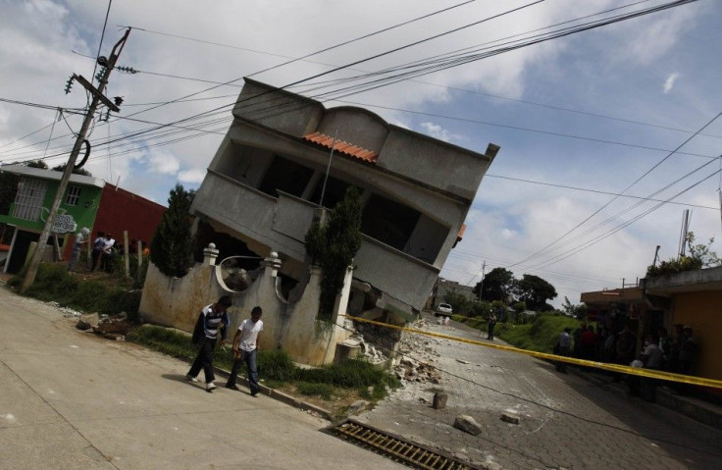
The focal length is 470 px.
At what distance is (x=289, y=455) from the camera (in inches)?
207

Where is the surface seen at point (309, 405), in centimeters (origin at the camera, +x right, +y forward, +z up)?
(-84, 759, -277)

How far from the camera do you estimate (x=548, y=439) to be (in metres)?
7.34

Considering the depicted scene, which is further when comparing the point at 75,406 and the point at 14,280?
the point at 14,280

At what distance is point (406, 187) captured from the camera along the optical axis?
475 inches

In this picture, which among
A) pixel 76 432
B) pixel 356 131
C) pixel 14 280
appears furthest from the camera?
pixel 14 280

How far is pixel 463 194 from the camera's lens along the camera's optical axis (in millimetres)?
11531

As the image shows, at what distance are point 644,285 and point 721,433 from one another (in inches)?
229

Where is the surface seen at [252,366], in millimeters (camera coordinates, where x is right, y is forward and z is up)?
(-1857, 7996, -2252)

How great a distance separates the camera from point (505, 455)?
20.7ft

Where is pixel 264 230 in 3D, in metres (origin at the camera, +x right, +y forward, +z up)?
(-2.58, 12.48, 0.13)

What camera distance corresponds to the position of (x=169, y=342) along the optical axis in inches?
408

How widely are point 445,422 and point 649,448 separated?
3.30 m

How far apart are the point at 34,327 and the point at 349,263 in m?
6.94

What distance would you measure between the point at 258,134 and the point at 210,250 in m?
4.03

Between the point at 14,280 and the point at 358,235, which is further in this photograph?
the point at 14,280

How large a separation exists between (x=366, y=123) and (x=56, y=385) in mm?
9584

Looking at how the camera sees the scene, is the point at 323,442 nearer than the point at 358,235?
Yes

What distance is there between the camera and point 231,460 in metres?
4.73

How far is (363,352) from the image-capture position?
10.3 m

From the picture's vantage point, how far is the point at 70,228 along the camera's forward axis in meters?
21.1

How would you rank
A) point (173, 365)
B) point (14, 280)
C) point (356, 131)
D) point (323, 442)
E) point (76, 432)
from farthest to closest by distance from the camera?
point (14, 280), point (356, 131), point (173, 365), point (323, 442), point (76, 432)

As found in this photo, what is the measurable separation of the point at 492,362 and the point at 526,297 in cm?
6045
